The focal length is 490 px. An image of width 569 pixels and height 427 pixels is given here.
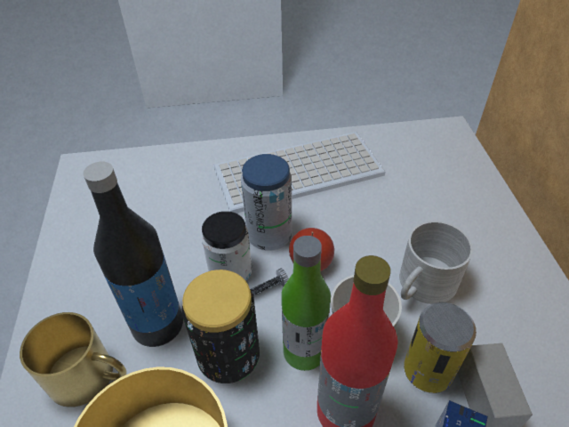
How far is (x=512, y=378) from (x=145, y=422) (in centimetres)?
45.6

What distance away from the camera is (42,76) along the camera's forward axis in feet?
8.068

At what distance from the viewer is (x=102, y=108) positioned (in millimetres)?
2264

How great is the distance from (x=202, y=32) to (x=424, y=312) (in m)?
1.753

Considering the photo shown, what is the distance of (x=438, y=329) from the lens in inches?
22.81

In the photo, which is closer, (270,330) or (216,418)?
(216,418)

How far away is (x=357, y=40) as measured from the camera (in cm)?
266.1

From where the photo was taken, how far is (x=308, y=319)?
1.903ft

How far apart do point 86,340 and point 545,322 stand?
0.656 meters

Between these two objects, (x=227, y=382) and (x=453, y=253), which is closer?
(x=227, y=382)

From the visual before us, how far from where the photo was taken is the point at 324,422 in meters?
0.613

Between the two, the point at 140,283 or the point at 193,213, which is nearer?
the point at 140,283

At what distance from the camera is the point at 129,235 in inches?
21.96

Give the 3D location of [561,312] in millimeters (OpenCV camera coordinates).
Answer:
(409, 147, 732)

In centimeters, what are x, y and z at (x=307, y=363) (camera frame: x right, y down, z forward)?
(3.0, 20.0, 66.0)

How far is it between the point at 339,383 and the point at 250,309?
0.141 m

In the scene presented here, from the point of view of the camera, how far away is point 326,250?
74.9cm
